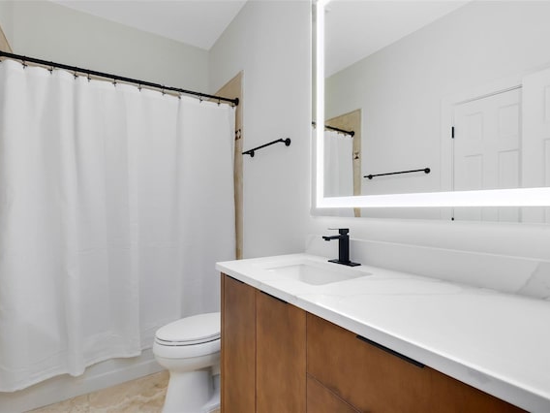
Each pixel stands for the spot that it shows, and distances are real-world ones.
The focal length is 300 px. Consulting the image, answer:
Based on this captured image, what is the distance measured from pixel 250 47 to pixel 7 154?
4.99 feet

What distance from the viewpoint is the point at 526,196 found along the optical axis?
2.59 feet

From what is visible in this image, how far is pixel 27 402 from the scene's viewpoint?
5.36 ft

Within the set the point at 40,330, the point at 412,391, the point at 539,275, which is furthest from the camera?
the point at 40,330

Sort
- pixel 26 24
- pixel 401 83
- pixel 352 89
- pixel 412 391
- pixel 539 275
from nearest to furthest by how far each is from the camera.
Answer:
pixel 412 391
pixel 539 275
pixel 401 83
pixel 352 89
pixel 26 24

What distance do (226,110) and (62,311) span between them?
1.64 meters

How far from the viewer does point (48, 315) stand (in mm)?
1646

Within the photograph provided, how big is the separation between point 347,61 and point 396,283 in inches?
40.0

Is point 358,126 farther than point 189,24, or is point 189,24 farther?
point 189,24

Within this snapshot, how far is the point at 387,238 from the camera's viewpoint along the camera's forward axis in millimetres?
1135

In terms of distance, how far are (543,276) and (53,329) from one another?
7.05 feet

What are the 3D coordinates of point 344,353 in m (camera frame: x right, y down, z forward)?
(0.15, 0.32, 0.65)

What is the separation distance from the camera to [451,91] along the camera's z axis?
3.16 ft

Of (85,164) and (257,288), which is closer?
(257,288)

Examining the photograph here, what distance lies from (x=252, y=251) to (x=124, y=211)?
0.84 m

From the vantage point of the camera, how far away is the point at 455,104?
3.13ft

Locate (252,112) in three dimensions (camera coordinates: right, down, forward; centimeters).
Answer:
(-15, -63, 201)

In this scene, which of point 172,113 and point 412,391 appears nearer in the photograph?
point 412,391

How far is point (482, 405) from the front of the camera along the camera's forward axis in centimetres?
43

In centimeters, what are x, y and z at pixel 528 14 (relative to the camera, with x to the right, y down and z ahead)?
(67, -51, 79)

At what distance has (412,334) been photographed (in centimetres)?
53

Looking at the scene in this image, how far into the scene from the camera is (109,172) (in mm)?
1867

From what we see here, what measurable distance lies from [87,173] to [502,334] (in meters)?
2.00
